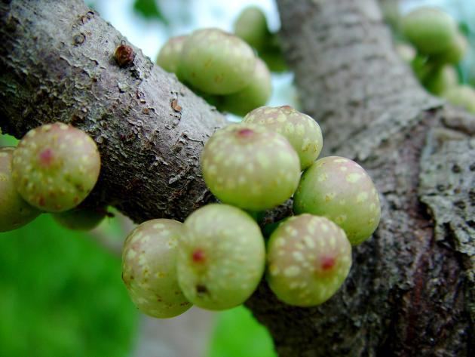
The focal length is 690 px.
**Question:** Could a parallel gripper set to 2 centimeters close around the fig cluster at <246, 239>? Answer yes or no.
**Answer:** No

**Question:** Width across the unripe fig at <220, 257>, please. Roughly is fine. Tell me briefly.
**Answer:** 1 centimeter

